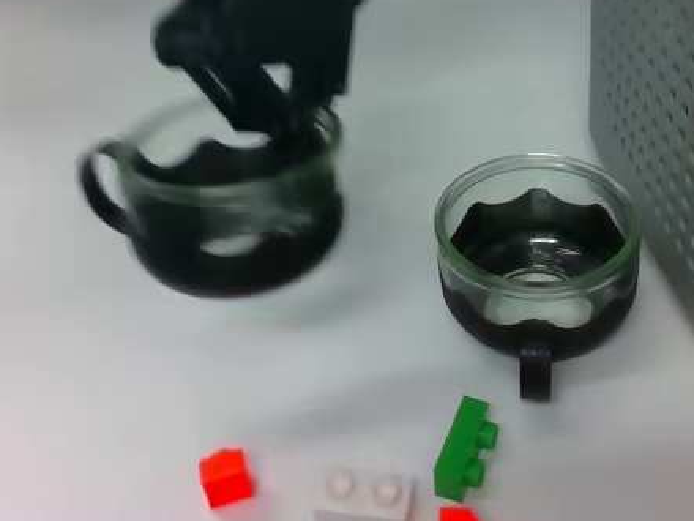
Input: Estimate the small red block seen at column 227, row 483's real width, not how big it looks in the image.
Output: 1.5 centimeters
